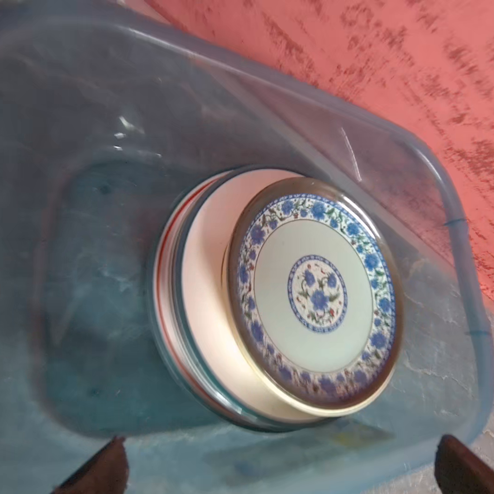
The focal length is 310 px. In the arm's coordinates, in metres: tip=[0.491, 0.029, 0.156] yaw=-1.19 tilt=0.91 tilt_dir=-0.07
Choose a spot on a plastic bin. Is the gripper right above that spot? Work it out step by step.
Plastic bin: at (79, 111)
Going straight down, the gripper lands at: (174, 421)
Error right in the image ≈ -0.089 m
Error up in the image ≈ 0.198 m
Image right, in the arm's axes = (cos(yaw), sin(yaw)) = (cos(-1.19), sin(-1.19)) = (0.372, -0.928)
Image up, in the arm's axes = (-sin(yaw), cos(yaw)) = (0.928, 0.372)
Move = error right · image right + error up · image up = -0.089 · (0.372, -0.928) + 0.198 · (0.928, 0.372) = (0.151, 0.156) m
New position = tip + move = (0.491, 0.029) + (0.151, 0.156) = (0.642, 0.185) m
Distance to move = √(0.151² + 0.156²) = 0.217 m
Lined up (within 0.02 m)? 0.217 ≥ 0.02, so no
